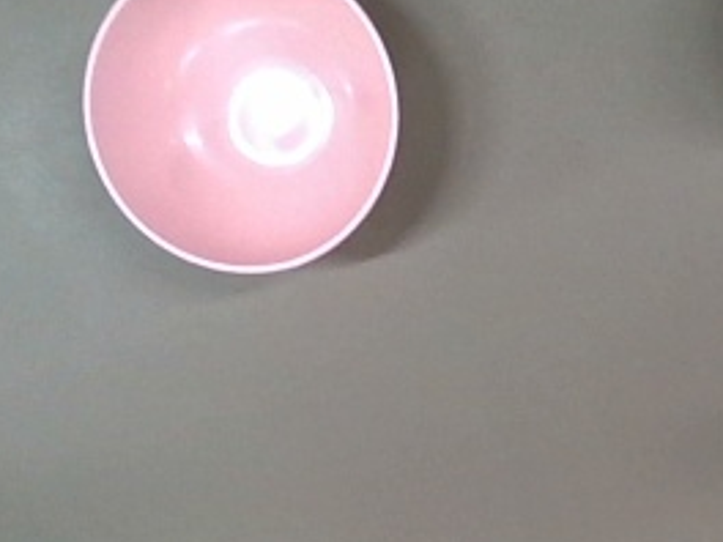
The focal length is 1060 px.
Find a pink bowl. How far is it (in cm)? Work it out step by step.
Pixel: (239, 80)
Edges: (86, 109), (395, 109)
Span in the image = 395 − 86 = 309 px
True span ≈ 13.1 cm
Distance = focal length × true span ÷ span in the image = 1060 × 13.1 ÷ 309 = 44.9 cm
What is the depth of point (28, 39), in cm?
49.9
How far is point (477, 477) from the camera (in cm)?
52.6
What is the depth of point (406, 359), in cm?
51.7
